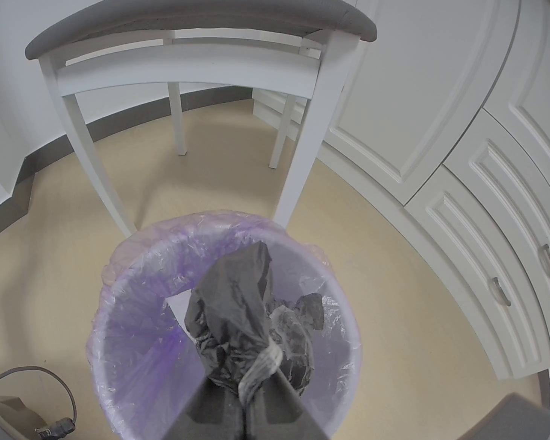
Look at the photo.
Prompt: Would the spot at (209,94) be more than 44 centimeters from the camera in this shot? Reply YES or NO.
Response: YES.

